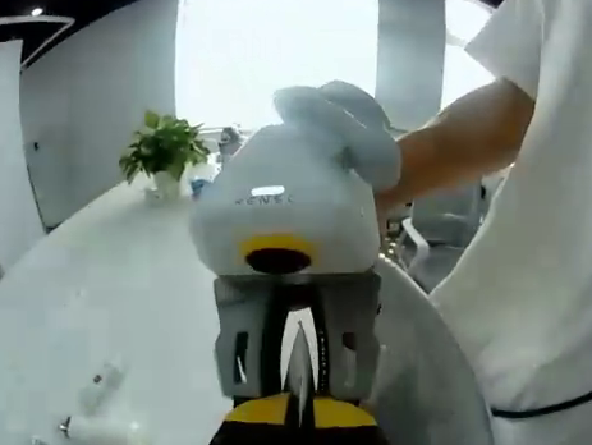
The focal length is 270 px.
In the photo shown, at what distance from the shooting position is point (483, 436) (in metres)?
0.13

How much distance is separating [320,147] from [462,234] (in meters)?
1.49

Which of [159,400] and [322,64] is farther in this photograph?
[322,64]

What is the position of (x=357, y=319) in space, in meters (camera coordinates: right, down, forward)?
(0.030, 0.046, 0.123)

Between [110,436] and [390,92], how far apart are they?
2.53 metres

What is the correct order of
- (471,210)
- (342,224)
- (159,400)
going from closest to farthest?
(342,224) → (159,400) → (471,210)

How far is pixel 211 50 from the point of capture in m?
1.93

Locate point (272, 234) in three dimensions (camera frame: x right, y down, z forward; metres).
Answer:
(-0.007, 0.004, 0.084)

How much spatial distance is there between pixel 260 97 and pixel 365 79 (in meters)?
0.88

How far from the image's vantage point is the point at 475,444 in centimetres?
12.6

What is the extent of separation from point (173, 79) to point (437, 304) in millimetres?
2535

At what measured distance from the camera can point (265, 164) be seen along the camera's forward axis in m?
0.09

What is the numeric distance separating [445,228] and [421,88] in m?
1.42

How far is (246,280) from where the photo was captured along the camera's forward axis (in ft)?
0.43

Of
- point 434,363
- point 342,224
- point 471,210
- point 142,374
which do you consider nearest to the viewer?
point 342,224

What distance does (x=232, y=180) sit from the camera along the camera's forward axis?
85mm

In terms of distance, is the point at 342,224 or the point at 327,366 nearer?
the point at 342,224

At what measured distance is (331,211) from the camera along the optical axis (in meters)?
0.08

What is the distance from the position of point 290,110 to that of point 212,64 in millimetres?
2437

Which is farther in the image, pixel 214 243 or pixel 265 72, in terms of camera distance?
pixel 265 72

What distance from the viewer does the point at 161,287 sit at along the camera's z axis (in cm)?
52.7

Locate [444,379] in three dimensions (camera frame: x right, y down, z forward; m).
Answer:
(0.147, 0.146, 0.202)

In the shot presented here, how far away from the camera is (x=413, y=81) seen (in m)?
1.96
